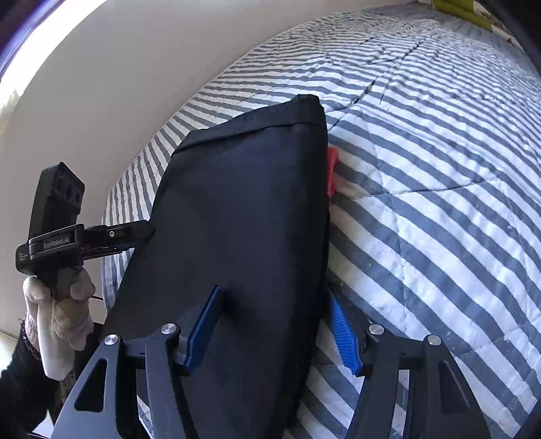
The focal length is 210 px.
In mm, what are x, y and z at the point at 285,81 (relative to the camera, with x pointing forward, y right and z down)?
(269, 21, -243)

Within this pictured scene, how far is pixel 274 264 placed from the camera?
109 mm

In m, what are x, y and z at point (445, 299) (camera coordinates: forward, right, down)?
(0.087, 0.103, 0.040)

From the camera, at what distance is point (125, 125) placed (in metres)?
0.401

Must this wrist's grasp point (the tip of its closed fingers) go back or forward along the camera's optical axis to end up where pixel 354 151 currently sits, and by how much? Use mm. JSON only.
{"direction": "forward", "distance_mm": 25}

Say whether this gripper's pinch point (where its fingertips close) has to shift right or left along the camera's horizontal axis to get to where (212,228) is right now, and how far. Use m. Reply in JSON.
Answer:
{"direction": "left", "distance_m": 0.044}

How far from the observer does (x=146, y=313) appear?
15.0 centimetres

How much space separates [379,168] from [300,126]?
6.8cm

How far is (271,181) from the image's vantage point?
128mm

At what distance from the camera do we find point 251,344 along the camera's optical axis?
0.099 metres

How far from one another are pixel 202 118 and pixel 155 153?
0.145 metres

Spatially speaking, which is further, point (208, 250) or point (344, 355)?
point (208, 250)

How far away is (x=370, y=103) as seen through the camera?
17.3cm

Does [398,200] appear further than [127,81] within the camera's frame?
No

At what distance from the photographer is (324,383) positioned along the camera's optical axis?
0.098 m

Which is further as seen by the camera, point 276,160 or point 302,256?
point 276,160

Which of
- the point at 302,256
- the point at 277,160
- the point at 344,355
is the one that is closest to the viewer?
the point at 344,355

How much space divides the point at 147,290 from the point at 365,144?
233mm

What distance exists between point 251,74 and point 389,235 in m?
0.429

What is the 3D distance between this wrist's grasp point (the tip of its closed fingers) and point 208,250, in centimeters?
5.3

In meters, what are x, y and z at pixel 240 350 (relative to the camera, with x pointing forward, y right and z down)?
(0.100, -0.017, 0.066)

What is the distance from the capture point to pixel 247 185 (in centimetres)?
13.8

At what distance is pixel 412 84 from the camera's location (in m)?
0.160

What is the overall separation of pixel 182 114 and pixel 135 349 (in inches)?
21.04

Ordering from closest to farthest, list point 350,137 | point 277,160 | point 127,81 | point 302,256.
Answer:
point 302,256
point 277,160
point 350,137
point 127,81

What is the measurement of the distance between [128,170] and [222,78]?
14.11 inches

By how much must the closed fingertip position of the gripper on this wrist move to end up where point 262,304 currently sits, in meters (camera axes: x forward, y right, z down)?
(-0.025, -0.006, 0.002)
